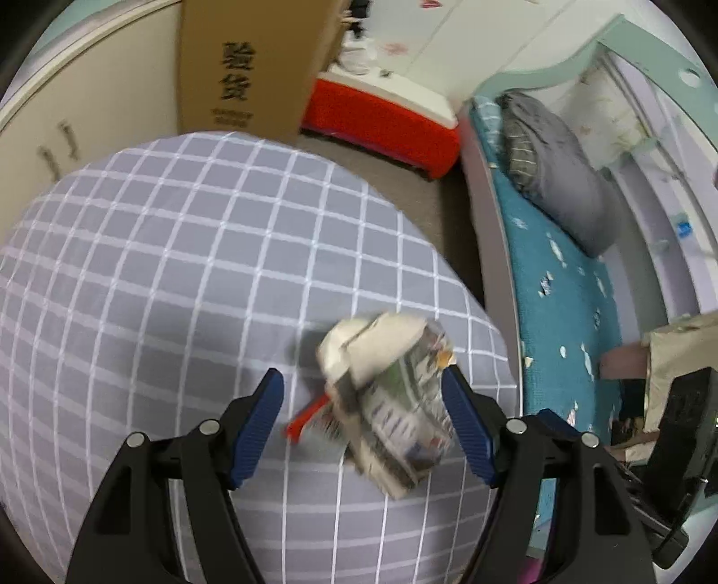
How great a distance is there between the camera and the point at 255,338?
178 millimetres

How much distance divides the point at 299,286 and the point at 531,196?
1163mm

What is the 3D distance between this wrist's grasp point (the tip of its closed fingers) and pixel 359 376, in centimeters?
2.5

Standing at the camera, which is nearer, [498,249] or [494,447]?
[494,447]

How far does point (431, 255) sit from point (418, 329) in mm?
104

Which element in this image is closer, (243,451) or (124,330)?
(243,451)

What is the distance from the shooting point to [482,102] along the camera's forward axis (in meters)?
1.092

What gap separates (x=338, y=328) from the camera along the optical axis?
0.504 feet

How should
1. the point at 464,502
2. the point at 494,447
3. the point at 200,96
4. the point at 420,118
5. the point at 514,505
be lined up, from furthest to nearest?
the point at 420,118, the point at 200,96, the point at 464,502, the point at 494,447, the point at 514,505

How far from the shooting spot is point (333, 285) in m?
0.213

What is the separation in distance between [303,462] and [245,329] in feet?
0.325

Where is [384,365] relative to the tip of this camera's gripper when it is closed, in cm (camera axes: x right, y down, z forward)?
(1.4, 0.4, 3.3)

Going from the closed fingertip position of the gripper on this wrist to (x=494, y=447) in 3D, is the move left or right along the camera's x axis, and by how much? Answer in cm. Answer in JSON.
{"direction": "right", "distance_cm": 4.0}

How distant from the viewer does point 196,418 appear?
14.5 cm

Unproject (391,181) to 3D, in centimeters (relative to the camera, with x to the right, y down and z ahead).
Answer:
(15.0, -59.7, 129.6)

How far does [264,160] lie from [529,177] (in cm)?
108.3

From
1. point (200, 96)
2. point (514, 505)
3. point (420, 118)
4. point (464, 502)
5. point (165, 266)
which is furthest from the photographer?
point (420, 118)

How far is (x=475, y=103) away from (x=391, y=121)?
54.3 cm

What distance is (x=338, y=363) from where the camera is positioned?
145 millimetres

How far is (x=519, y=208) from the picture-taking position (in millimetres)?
941

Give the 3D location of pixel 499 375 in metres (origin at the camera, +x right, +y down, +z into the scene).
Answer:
(0.139, 0.075, 0.247)

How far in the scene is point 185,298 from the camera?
0.545 ft

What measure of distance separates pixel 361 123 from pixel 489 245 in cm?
78.1

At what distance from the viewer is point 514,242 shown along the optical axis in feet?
2.769

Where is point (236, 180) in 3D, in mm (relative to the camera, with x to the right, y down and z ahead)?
(-110, -106, 209)

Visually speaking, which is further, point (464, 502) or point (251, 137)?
point (251, 137)

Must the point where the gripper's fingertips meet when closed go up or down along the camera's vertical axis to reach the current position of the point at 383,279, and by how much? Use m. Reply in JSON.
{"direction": "up", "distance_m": 0.052}
